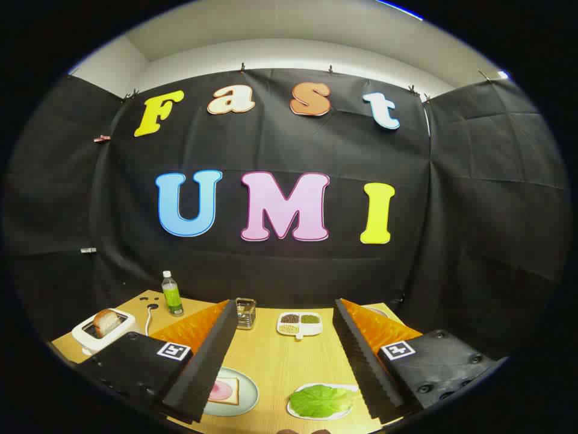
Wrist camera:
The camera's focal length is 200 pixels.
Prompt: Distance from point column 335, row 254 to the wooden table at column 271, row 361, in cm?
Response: 56.1 cm

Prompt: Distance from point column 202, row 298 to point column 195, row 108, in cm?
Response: 108.4 cm

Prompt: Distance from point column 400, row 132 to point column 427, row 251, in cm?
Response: 73.2 cm

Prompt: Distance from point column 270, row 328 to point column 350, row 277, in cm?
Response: 44.0 cm

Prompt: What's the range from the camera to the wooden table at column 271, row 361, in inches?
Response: 15.7 in

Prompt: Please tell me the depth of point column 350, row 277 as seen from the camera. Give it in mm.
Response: 828 mm

